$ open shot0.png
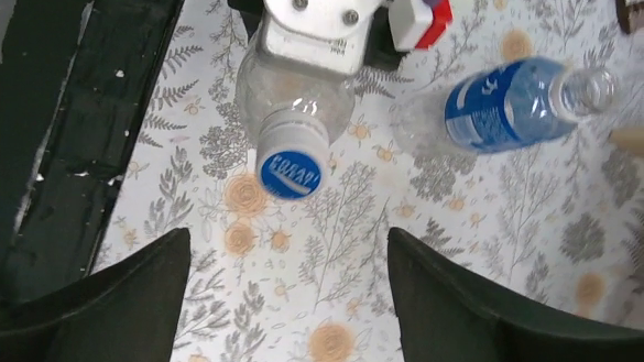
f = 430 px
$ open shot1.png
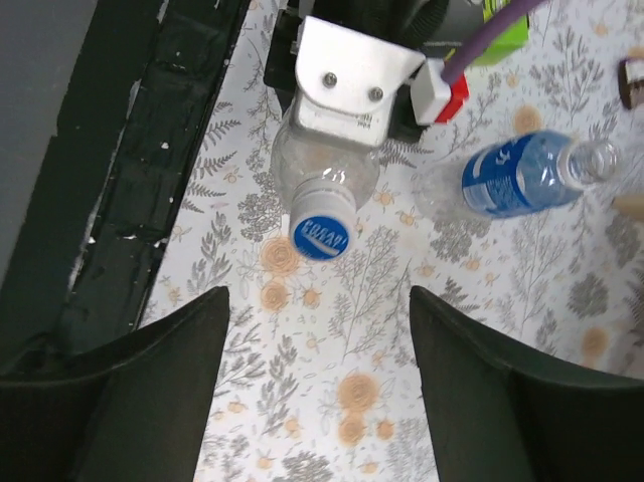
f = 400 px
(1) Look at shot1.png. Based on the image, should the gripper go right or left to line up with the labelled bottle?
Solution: Right.
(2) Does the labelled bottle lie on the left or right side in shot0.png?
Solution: Right.
